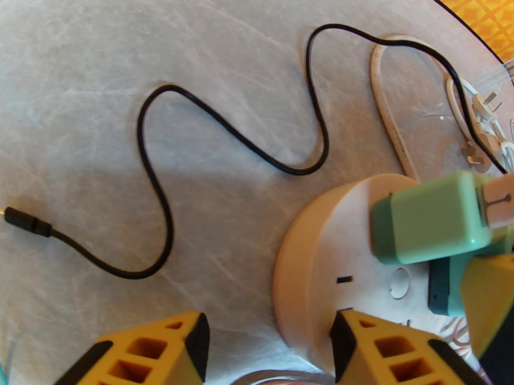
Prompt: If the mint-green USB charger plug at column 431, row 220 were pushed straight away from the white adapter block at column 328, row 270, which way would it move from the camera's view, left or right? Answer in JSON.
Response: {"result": "right"}

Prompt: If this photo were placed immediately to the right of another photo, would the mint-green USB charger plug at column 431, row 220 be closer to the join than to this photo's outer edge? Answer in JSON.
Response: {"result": "no"}

